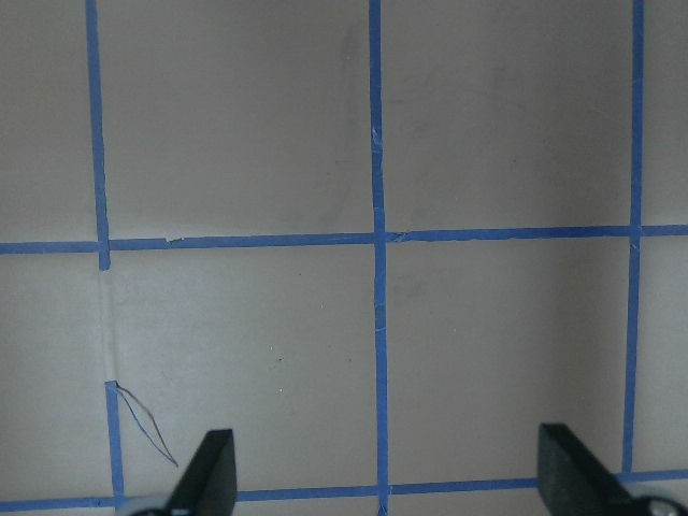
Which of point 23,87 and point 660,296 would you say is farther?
point 660,296

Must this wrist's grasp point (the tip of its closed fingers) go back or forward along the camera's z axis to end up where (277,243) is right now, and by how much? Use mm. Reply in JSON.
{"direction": "forward", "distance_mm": 289}

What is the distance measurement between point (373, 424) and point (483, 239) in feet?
0.655

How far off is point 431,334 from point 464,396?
0.067 m

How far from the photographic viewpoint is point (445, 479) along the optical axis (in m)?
0.477

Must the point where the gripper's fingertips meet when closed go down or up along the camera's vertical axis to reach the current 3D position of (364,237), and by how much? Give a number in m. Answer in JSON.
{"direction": "up", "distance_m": 0.077}

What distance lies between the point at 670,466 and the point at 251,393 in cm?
41.3

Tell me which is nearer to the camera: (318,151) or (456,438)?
(318,151)

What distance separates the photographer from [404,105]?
1.454ft

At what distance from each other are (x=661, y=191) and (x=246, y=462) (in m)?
0.460

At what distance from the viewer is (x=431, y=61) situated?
0.440 m

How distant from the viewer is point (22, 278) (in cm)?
44.3

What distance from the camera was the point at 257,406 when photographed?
0.462 metres

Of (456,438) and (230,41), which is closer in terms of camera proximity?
(230,41)

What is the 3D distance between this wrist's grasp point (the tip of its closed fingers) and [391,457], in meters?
0.340

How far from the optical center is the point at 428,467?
18.69 inches

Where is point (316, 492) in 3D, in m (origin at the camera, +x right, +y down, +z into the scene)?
(-0.028, 0.222, 0.473)

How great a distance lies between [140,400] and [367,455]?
0.216 m

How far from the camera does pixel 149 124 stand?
1.427 feet

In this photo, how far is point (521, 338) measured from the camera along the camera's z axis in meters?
0.467

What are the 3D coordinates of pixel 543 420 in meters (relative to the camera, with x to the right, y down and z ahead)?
(0.187, 0.155, 0.475)

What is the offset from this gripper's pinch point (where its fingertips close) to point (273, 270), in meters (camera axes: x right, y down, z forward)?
(-0.077, -0.047, 0.291)

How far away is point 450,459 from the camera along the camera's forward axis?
1.558ft

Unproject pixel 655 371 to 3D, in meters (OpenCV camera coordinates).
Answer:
(0.295, 0.108, 0.475)

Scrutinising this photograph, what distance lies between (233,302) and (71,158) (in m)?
0.188
